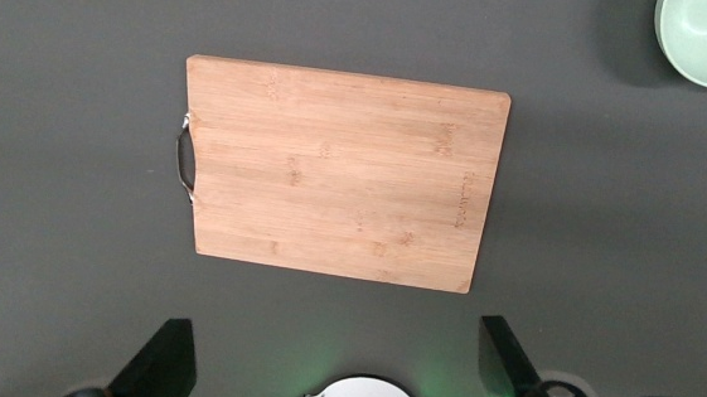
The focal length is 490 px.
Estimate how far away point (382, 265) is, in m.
0.57
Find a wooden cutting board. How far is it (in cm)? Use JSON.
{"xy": [344, 174], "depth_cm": 52.8}
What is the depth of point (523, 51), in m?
0.47
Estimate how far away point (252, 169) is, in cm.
53.9
